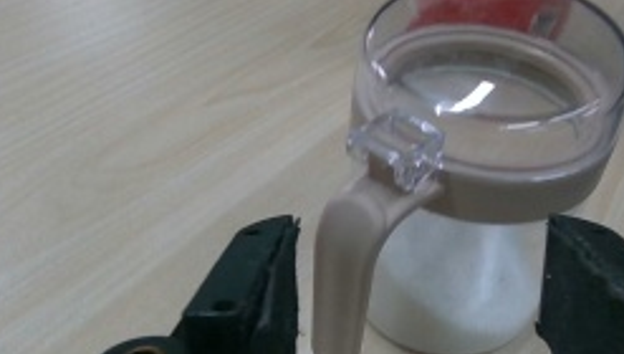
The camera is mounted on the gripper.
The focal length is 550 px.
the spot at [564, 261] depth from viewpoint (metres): 0.087
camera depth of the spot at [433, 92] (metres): 0.159
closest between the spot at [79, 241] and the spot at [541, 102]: spot at [541, 102]
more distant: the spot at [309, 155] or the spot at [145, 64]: spot at [145, 64]
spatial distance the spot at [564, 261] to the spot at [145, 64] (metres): 0.305
